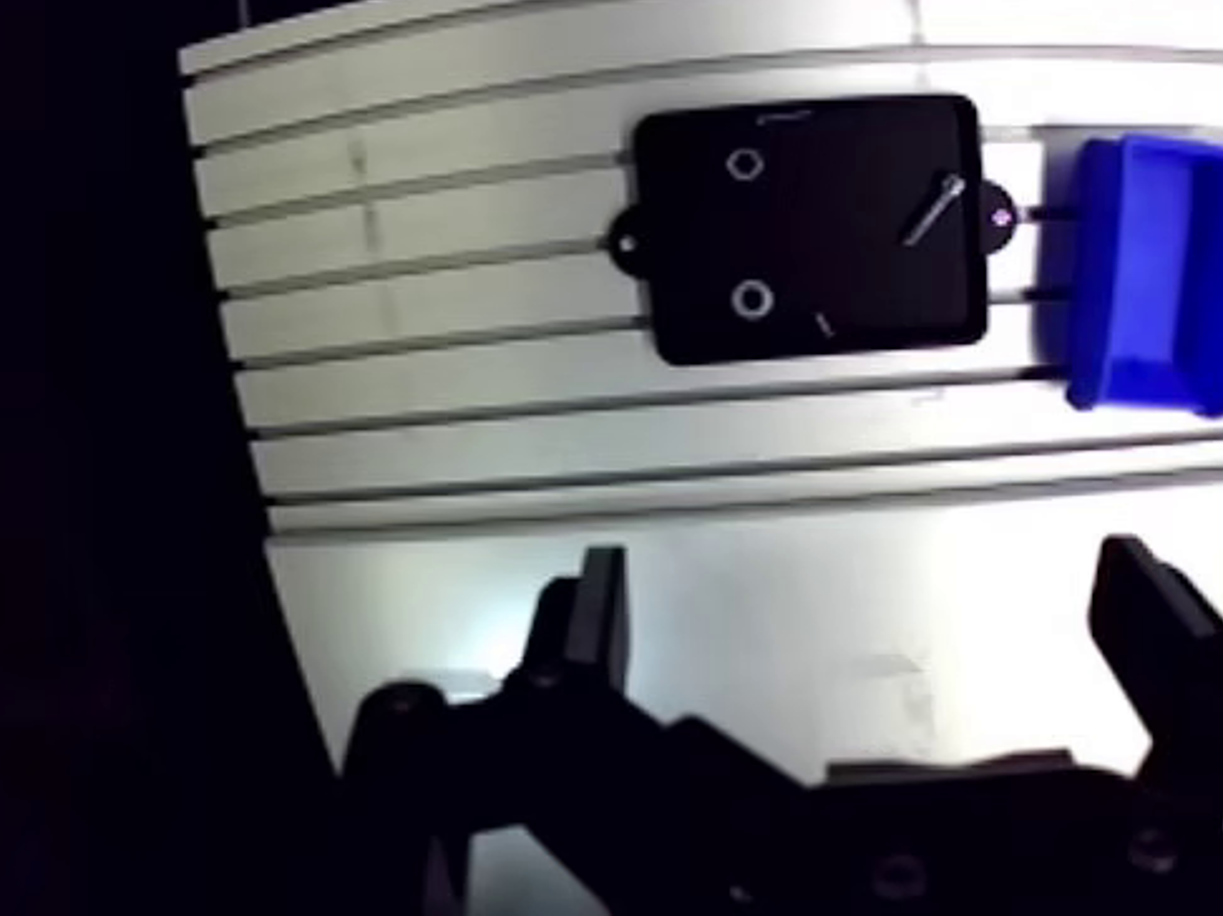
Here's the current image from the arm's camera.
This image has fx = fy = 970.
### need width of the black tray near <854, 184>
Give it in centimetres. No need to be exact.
15 cm

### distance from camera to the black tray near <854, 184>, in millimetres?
540 mm

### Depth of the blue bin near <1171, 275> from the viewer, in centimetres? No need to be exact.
55 cm

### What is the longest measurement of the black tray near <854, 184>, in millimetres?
244 mm

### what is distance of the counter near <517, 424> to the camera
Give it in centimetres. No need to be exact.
61 cm

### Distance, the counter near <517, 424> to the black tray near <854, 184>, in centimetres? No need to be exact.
26 cm

